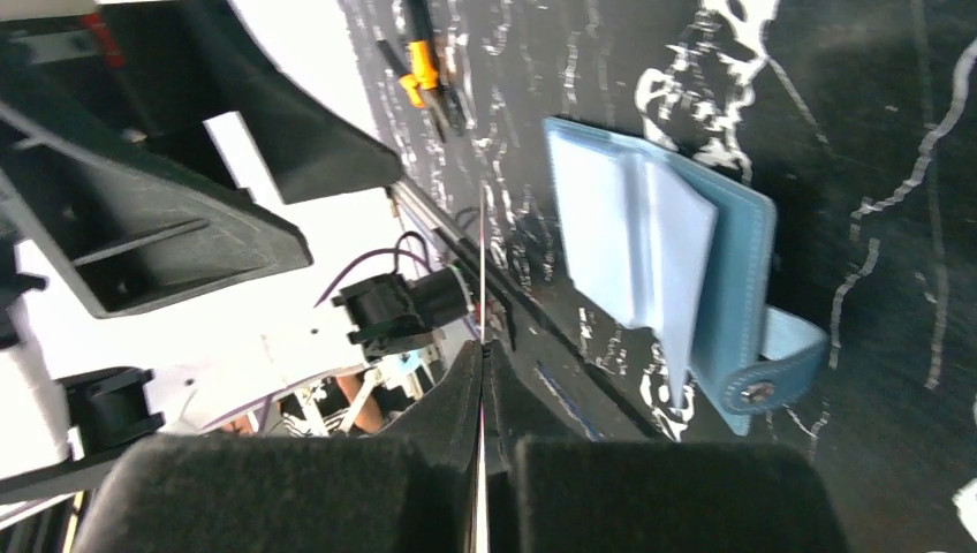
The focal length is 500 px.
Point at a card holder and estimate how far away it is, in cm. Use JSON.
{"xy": [666, 225], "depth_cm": 20.4}
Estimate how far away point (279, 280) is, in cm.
81.0
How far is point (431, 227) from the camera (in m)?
0.672
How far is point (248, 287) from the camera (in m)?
0.790
